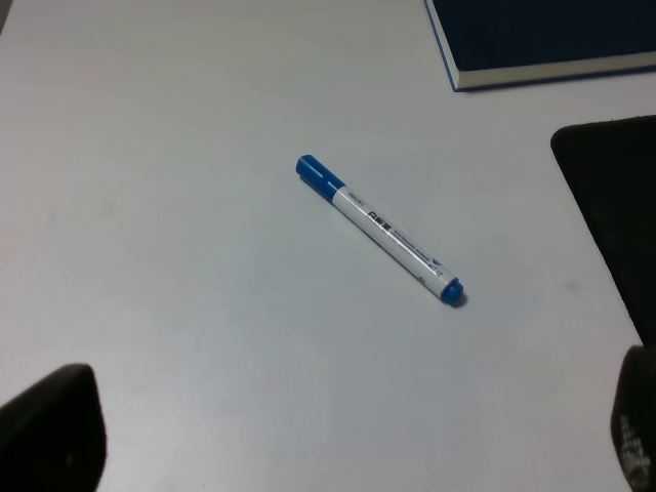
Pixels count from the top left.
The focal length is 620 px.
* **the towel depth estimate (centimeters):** No towel in this image
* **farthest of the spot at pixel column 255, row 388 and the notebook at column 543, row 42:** notebook at column 543, row 42
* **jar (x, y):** Not visible
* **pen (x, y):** column 381, row 231
